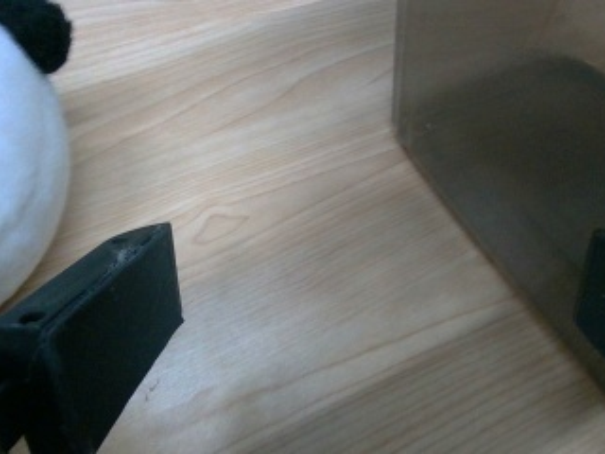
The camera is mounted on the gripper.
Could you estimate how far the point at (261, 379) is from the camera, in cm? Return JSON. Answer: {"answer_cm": 13}
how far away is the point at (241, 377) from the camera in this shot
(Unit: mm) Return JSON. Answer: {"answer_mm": 128}
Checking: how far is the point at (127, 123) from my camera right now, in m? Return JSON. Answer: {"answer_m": 0.19}
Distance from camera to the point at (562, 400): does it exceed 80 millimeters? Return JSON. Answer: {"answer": true}
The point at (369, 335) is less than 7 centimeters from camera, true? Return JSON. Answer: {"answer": false}
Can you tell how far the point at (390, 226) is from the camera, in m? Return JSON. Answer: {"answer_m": 0.16}
